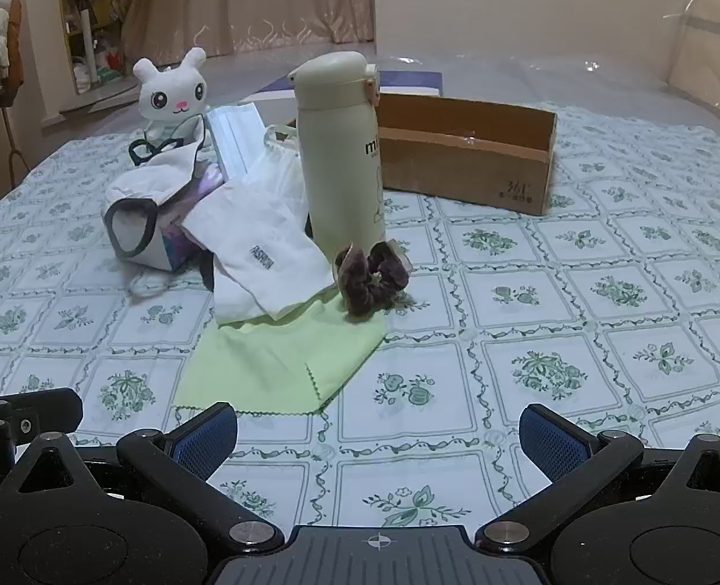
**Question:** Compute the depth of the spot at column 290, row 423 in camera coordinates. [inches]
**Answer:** about 10.2 inches

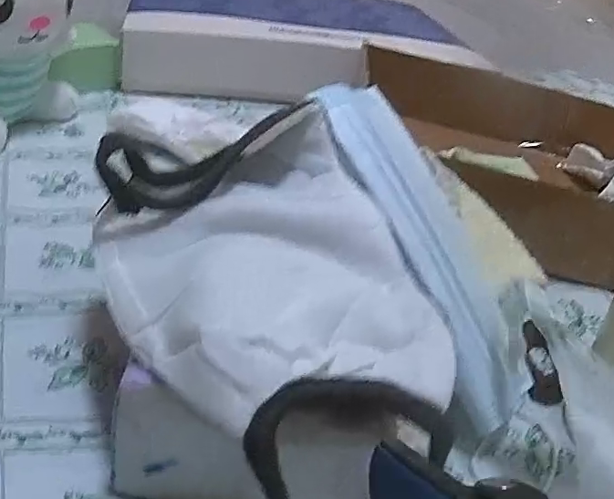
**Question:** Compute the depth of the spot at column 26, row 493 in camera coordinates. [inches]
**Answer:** about 9.0 inches

